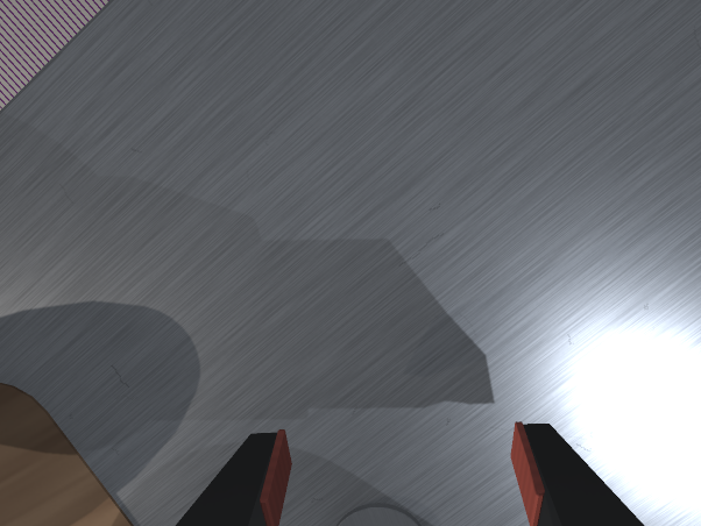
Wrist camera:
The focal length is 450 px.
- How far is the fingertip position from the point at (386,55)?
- Around 8.6 cm.
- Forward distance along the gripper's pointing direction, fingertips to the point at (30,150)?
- Around 3.8 cm.
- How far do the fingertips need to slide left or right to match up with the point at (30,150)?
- Left by 8.5 cm.
